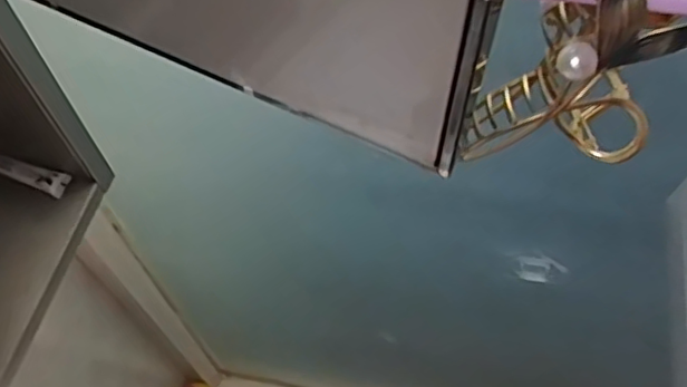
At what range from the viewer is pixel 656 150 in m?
0.419

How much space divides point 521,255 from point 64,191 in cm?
38.0

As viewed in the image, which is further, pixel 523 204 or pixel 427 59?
pixel 523 204

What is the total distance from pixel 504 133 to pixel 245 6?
28.5 cm

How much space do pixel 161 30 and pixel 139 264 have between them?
1.252 feet

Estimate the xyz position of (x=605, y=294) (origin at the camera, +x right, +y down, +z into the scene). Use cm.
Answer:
(24.6, 9.6, 63.7)

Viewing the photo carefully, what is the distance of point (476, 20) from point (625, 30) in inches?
3.02

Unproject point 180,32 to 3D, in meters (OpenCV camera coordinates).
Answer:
(-0.125, -0.123, 0.525)

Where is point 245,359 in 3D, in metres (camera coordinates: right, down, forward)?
(-0.174, 0.298, 1.197)

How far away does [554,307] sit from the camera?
68.0 cm

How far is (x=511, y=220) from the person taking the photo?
0.549 metres

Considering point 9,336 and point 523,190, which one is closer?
point 9,336

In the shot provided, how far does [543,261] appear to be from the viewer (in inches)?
23.23

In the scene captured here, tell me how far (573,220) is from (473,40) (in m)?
0.365

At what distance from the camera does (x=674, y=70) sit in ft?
1.166

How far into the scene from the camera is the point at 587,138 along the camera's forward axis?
0.287 meters

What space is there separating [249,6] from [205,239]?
0.351 m

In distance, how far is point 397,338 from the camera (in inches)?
34.37

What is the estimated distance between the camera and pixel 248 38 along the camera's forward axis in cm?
51.7

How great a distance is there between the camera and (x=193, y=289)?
903mm
